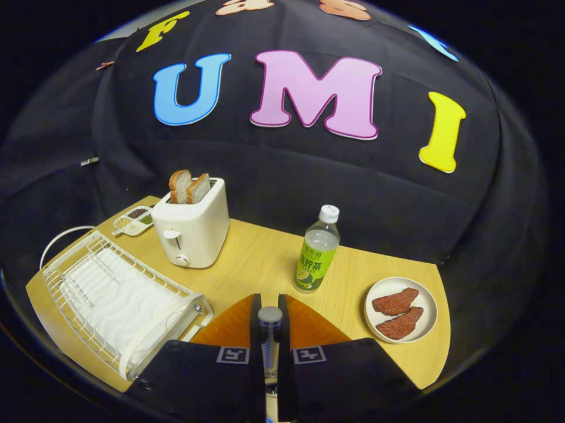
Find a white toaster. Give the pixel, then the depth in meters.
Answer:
(192, 232), 0.323 meters

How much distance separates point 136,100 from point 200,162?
0.458 meters

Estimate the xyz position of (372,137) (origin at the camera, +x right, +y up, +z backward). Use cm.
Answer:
(23.7, 22.4, -42.9)

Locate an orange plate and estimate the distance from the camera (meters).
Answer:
(311,326), 0.086 meters

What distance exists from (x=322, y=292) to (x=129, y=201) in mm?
1016

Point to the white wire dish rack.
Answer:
(117,296)

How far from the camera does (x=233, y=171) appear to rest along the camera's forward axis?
0.557 meters

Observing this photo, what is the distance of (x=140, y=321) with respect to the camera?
0.224m

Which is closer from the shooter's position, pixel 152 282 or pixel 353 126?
pixel 152 282

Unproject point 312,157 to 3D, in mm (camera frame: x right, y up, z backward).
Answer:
(81, 166, -490)

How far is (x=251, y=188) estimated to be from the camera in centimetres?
57.5

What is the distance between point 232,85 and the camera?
409 mm

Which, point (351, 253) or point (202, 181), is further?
point (351, 253)

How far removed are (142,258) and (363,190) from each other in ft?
2.064

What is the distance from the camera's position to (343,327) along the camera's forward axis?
0.925 feet

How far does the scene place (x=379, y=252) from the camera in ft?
1.981

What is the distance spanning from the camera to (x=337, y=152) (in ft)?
1.548

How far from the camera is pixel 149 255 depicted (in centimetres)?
39.2

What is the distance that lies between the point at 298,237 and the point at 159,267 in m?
0.372

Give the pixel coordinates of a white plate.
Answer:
[428, 302]

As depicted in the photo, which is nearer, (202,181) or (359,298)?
(359,298)

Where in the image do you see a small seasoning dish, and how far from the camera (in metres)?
(133, 221), 0.484 metres

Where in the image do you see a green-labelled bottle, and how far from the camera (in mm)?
(317, 252), 290 mm
